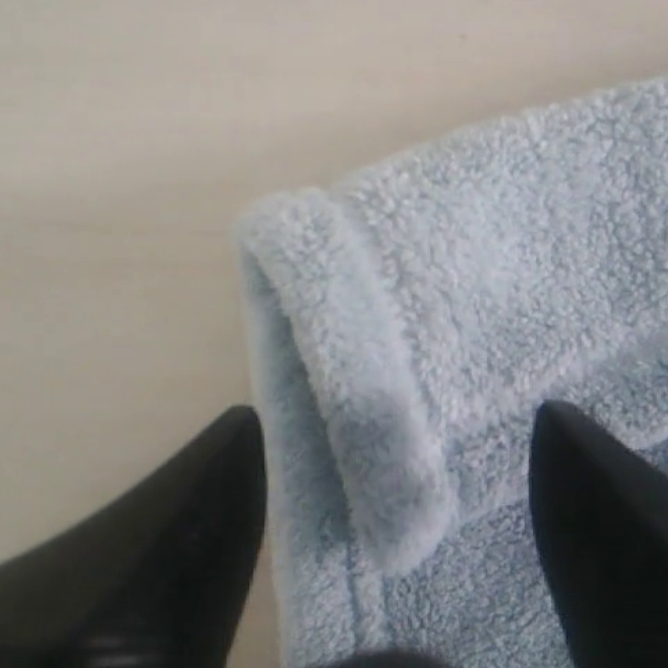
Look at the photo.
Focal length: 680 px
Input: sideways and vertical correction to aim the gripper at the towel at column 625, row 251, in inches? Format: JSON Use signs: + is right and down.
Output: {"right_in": 1.9, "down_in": -1.2}
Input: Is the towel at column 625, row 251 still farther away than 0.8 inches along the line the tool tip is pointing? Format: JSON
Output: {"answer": true}
